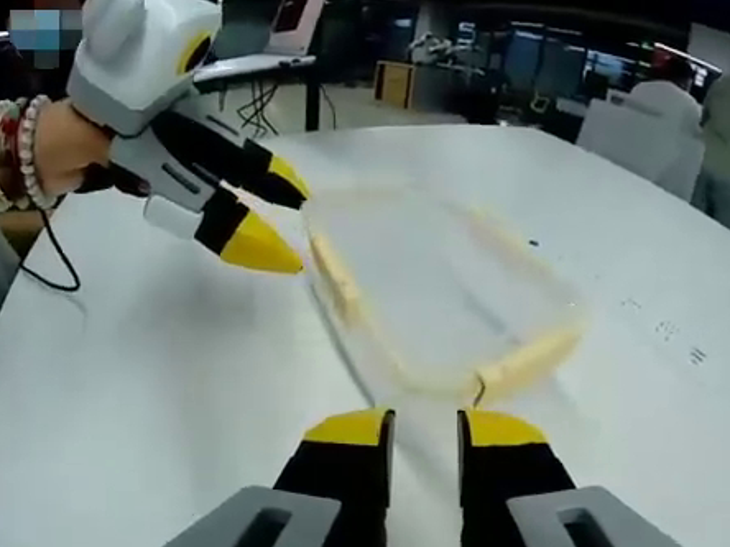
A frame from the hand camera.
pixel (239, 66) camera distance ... 0.6 m
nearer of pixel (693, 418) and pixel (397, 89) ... Pixel (693, 418)
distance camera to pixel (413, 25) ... 4.8 m
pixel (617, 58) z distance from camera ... 3.2 m
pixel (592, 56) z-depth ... 3.4 m
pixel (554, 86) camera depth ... 4.0 m
